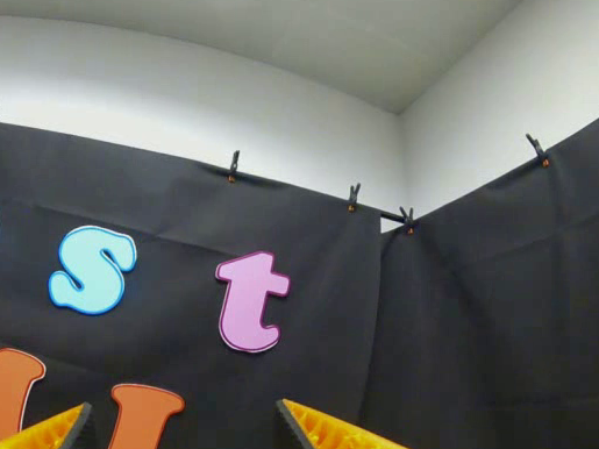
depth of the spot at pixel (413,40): 2.06 metres
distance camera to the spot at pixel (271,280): 0.84 metres
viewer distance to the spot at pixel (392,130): 2.73 metres
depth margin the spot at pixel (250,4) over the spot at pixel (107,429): 1.36 metres
